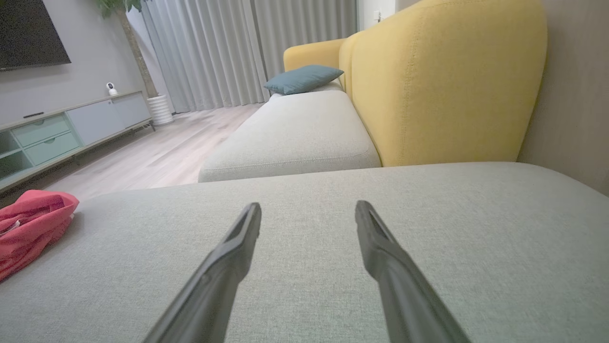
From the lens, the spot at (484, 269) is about 239mm away.
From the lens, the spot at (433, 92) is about 494mm away.
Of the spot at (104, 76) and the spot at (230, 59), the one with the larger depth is the spot at (230, 59).
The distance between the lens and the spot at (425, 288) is 66mm.
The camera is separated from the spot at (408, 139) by 564mm.
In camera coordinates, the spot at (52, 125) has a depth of 1792mm.
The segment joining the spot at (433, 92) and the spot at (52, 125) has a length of 2670mm.
